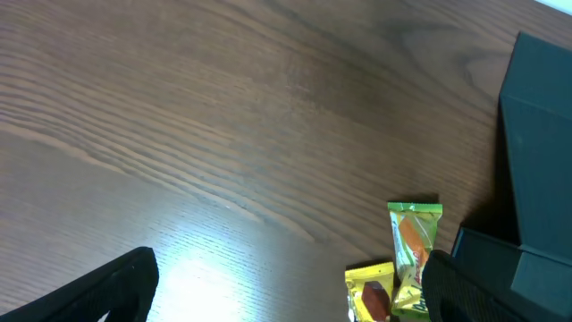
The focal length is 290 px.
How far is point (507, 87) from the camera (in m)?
0.34
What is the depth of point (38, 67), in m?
0.31
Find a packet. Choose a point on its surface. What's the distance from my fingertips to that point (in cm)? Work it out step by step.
Where the fingertips would meet: at (285, 264), depth ≈ 9.5 cm
Packet: at (368, 280), depth ≈ 31.4 cm
Forward = object depth − fingertip depth = 31.4 − 9.5 = 21.9 cm
Right of the fingertips ≈ 8.8 cm
Down from the fingertips ≈ 9.5 cm
Total distance = √(forward² + right² + down²) = √(21.9² + 8.8² + 9.5²) = 25.4 cm
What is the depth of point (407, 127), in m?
0.33
